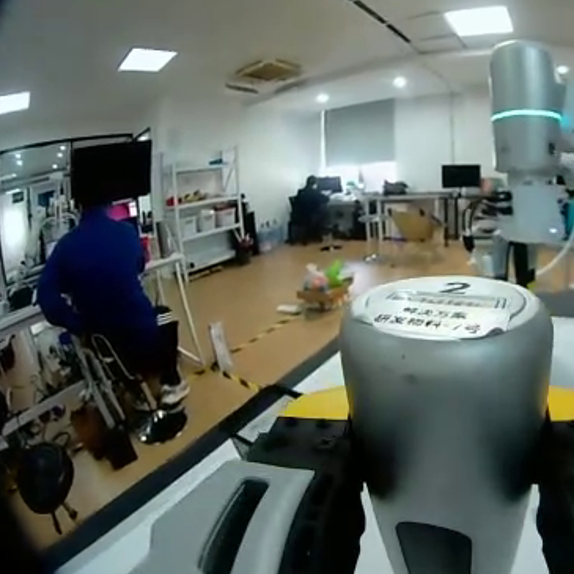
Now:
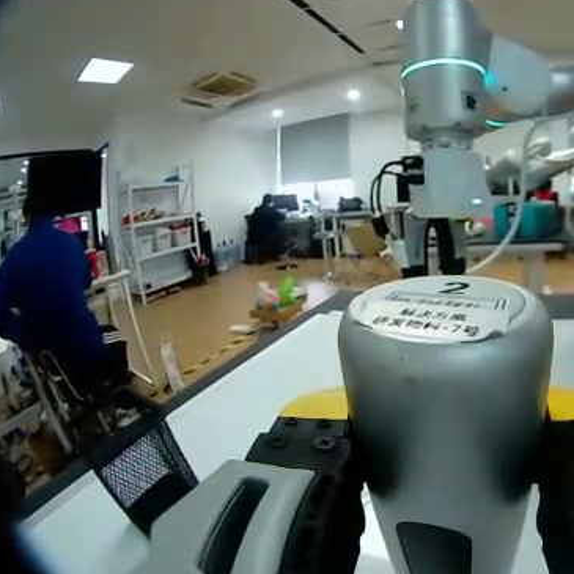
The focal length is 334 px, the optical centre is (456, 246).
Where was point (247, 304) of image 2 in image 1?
[293, 285]
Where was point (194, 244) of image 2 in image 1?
[238, 225]
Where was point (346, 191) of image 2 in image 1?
[391, 174]
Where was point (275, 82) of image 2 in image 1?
[321, 68]
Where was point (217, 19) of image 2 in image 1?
[263, 10]
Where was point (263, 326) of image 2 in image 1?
[309, 306]
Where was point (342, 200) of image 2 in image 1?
[386, 183]
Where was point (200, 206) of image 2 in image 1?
[244, 188]
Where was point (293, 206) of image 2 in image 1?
[337, 188]
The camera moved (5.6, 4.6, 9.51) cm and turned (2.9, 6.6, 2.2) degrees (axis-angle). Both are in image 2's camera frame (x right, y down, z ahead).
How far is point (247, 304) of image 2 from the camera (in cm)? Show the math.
Same point in image 1: (293, 285)
Lens distortion: too large to triangulate
Depth by eye ≈ 291.3 cm
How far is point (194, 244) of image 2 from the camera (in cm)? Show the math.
Same point in image 1: (238, 225)
Lens distortion: too large to triangulate
Depth by eye ≈ 368.1 cm
